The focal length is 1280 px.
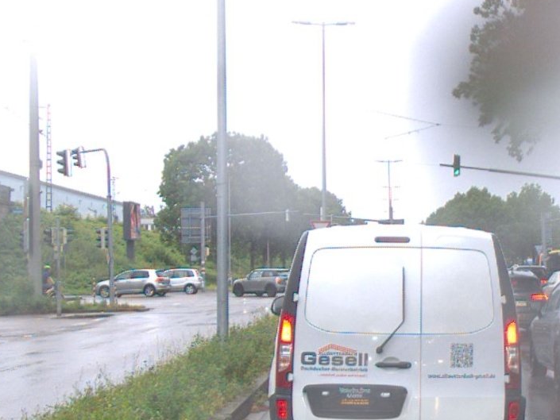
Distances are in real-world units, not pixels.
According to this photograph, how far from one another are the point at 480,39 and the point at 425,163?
37.9 meters

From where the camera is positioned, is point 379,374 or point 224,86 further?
point 224,86

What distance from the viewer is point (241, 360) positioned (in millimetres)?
14308

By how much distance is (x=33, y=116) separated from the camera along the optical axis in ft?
168

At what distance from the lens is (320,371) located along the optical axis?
827 centimetres

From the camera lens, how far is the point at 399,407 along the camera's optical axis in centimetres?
816

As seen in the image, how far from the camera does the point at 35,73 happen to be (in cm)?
5131

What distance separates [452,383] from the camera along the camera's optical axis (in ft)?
26.9

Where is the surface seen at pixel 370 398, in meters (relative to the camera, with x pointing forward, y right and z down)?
(8.23, 0.58, 1.16)

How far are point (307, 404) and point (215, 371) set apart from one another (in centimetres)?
333

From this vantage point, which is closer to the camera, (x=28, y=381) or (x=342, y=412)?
(x=342, y=412)

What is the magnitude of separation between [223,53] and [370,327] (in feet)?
36.6

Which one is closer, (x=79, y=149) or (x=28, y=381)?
(x=28, y=381)

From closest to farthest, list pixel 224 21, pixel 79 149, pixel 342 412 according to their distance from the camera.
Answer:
pixel 342 412 < pixel 224 21 < pixel 79 149

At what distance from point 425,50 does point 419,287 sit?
4.81ft

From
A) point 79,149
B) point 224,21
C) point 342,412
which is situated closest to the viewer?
point 342,412

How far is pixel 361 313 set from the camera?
8.27 m

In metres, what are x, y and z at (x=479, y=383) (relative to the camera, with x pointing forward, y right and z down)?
(8.19, 1.29, 1.07)

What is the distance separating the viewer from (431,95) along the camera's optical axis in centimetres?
830

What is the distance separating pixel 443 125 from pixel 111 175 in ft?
150

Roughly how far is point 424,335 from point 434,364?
0.19 meters

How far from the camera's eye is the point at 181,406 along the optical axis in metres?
9.92

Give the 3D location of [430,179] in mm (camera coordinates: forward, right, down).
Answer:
(8336, 979, -188)
